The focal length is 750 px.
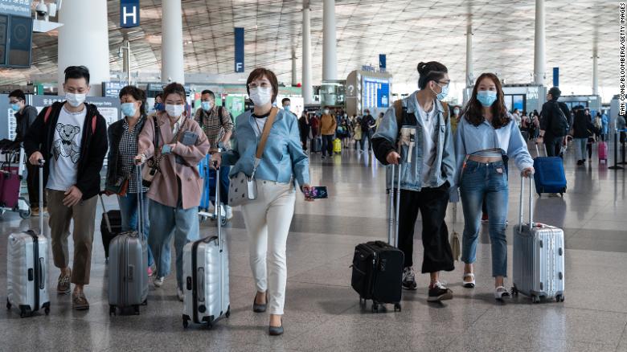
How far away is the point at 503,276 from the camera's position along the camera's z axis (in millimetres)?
5809

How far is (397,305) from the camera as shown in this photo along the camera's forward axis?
5426 millimetres

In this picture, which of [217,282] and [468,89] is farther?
[468,89]

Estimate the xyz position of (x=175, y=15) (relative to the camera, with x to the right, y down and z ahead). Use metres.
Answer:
(-5.61, -6.52, 30.62)

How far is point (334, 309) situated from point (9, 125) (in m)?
9.53

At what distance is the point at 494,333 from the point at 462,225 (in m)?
4.85

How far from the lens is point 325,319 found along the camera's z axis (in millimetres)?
5238

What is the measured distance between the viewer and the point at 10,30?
30.9 feet

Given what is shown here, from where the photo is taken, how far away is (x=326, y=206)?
11.9 m

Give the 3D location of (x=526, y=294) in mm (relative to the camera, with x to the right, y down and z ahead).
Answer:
(1609, 897, 5695)

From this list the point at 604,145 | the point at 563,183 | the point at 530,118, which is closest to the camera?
the point at 563,183

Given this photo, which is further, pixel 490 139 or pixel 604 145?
pixel 604 145

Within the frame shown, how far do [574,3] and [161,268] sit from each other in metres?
61.2

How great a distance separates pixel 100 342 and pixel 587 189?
11791 mm

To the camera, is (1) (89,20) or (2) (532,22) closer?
(1) (89,20)

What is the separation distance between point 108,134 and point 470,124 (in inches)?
125

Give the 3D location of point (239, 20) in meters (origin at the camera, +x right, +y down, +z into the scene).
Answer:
(-6.32, -13.23, 64.00)

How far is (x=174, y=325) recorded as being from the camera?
511cm

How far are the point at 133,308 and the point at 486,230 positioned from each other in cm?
525

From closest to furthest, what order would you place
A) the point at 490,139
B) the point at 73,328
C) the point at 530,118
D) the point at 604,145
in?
the point at 73,328
the point at 490,139
the point at 604,145
the point at 530,118

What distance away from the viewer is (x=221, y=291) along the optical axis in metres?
5.11

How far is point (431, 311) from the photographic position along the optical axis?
17.8 ft

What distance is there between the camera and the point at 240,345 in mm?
4605
